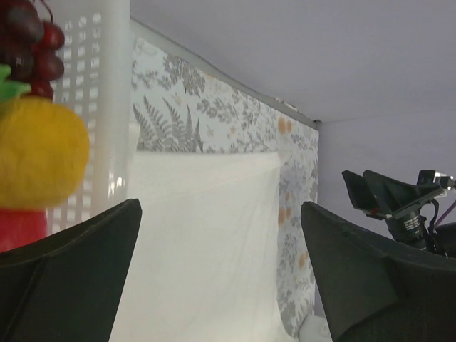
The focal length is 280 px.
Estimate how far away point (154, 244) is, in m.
0.339
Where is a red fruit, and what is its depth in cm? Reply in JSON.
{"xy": [50, 68], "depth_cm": 17.8}
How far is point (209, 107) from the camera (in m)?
0.423
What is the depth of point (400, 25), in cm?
33.7
